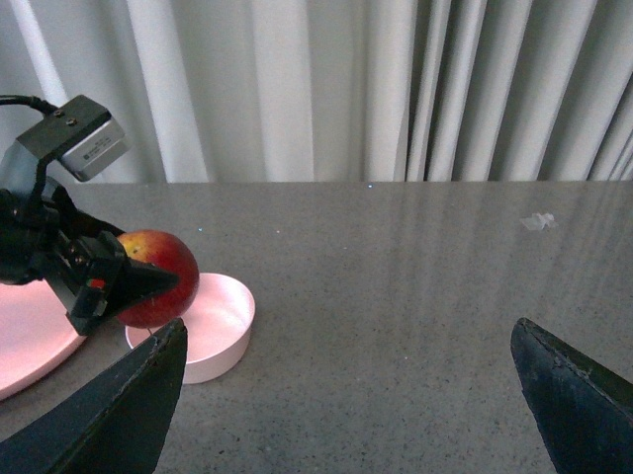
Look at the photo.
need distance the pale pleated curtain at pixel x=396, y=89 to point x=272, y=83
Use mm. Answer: 197 millimeters.
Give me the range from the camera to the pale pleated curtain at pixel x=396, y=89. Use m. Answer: 0.61 meters.
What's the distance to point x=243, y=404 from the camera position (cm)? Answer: 34 centimeters.
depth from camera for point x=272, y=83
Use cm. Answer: 63 centimeters.
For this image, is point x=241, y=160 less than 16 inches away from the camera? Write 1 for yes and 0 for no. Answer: 0
